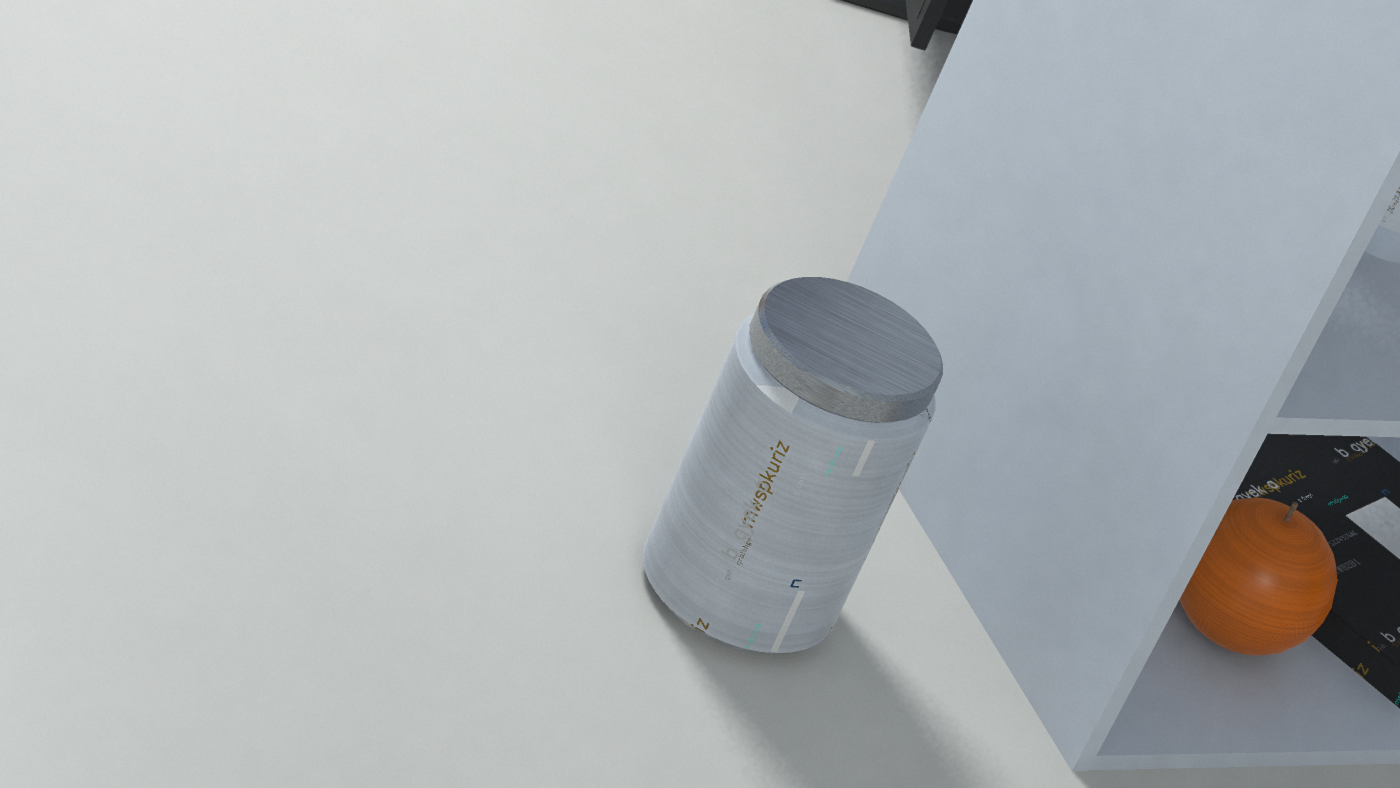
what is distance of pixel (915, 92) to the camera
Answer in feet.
It's 7.4 ft away.
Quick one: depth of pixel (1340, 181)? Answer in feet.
Somewhere near 5.5 ft.
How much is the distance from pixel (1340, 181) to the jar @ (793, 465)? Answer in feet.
It comes to 0.8 ft.
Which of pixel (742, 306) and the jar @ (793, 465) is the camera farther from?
It would be pixel (742, 306).
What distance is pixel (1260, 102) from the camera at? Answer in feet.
Around 5.6 ft.
